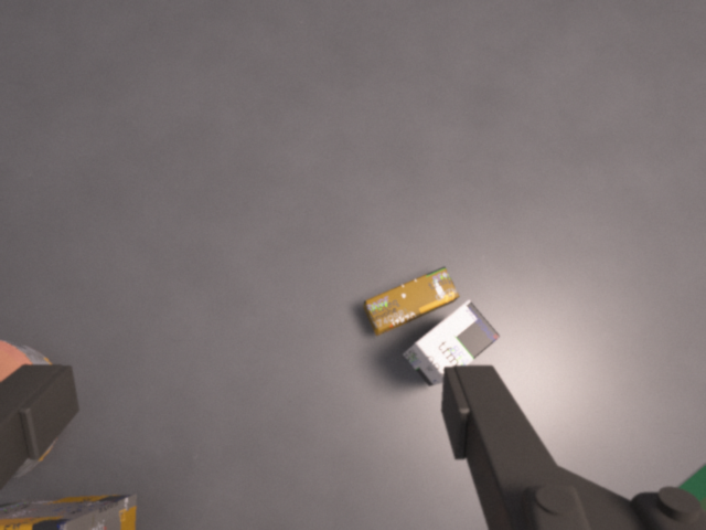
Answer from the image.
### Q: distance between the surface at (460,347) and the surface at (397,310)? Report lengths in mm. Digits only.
58

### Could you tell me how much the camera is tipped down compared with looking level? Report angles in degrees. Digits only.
75

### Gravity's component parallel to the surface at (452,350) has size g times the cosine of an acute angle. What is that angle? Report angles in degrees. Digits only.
90

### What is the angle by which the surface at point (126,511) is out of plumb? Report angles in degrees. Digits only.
0

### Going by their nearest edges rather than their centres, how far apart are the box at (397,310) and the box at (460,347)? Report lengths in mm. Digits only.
8

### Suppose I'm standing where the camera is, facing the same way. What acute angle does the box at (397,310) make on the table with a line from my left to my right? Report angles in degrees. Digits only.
24

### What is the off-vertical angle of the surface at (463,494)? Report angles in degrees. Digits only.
90

